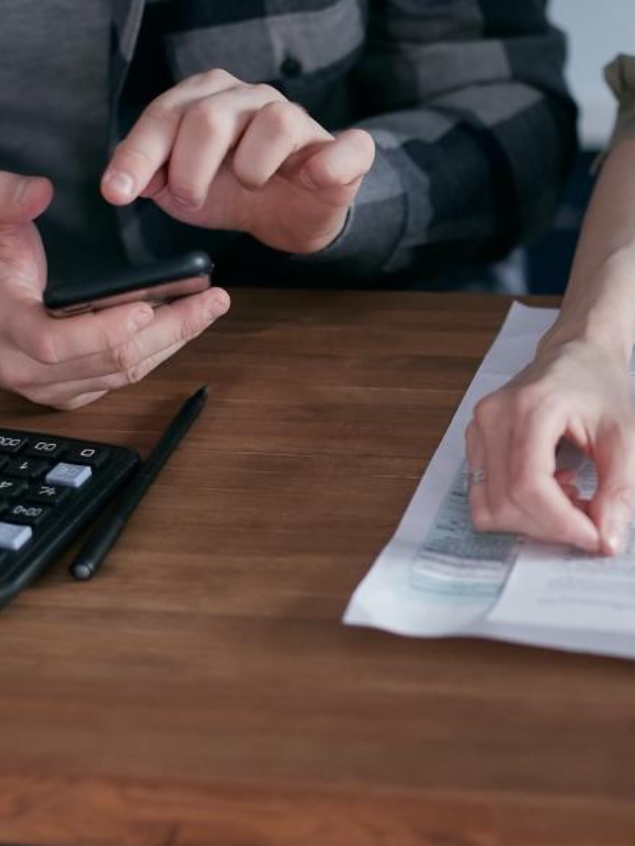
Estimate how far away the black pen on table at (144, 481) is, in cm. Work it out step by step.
Opposite edges: (203, 385), (75, 580)
Actual size ≈ 12.6 cm
Size in the image = sqrt((203 - 75)^2 + (580 - 385)^2) = 233 px
Focal length ≈ 1540 px
Distance = focal length * actual size / size in the image = 1540 * 12.6 / 233 = 83.3 cm
